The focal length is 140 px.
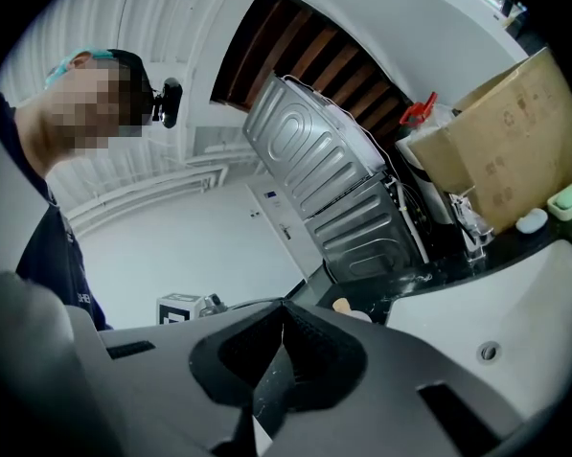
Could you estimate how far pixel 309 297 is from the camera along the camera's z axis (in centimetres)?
227.2

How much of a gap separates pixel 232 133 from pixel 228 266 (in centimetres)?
190.5

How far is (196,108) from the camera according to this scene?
1.005 m

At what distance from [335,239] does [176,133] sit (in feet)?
6.548

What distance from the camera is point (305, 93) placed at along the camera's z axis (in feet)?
1.932

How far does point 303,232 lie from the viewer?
2.797 metres

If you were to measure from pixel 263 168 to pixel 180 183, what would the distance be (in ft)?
5.057

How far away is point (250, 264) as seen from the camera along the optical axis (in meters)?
2.064

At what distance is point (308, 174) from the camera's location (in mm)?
735

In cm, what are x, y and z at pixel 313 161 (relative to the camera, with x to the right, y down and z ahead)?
(14.1, -33.9, 68.2)

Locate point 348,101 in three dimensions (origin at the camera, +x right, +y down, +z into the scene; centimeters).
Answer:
(70.3, -143.0, 122.5)

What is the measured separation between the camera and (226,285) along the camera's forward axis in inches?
70.70

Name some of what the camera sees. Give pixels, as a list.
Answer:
- bottle (354, 314)

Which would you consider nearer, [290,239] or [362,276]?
[362,276]

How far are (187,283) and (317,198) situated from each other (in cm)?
183.5

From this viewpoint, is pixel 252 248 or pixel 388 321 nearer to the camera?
pixel 388 321

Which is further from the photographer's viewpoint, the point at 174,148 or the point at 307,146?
the point at 174,148

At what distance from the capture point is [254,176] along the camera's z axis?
2708 mm
